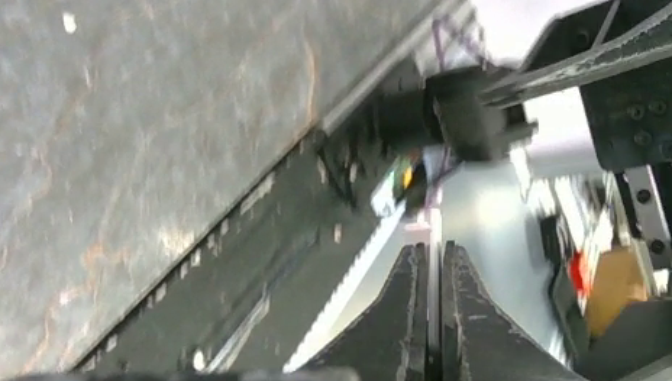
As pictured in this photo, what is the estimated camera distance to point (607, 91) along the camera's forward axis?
214 millimetres

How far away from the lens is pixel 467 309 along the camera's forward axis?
9.8 centimetres

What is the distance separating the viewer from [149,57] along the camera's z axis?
0.42 m

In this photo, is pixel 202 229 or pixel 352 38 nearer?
pixel 202 229

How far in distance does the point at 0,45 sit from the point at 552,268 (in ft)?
2.53

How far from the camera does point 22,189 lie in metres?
0.35

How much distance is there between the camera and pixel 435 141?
56.7 centimetres

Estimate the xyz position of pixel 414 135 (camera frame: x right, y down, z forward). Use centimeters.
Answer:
(7.4, -5.1, 57.3)

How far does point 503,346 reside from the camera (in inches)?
3.26

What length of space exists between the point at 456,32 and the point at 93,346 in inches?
22.49

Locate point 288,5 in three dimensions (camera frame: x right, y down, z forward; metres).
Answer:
(-0.038, -0.156, 0.534)

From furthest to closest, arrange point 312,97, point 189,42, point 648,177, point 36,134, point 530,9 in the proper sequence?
point 530,9, point 312,97, point 189,42, point 36,134, point 648,177

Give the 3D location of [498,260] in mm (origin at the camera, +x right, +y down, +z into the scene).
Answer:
(209, 89, 779)

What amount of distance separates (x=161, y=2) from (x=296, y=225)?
188 millimetres

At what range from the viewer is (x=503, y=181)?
0.82 metres

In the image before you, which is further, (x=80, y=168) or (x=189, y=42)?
(x=189, y=42)

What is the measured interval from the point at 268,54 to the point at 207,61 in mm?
63

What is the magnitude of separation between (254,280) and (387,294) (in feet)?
1.20

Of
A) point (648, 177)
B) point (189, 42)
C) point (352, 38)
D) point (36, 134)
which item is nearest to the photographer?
point (648, 177)

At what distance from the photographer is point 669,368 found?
0.16m

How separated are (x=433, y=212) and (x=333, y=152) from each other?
171 mm

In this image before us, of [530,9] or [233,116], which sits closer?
[233,116]

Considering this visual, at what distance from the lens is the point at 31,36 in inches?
14.42
